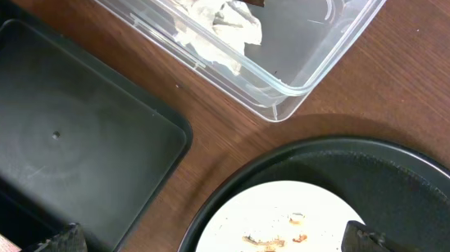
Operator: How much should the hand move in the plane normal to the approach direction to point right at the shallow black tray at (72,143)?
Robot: 6.2 inches to the left and 2.2 inches down.
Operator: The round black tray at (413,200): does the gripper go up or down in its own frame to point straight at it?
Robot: Down.
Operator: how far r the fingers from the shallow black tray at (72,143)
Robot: Roughly 9.9 inches.
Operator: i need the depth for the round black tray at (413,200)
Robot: Roughly 11.3 inches.
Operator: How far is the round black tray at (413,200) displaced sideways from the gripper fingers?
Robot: 8.5 inches to the right.
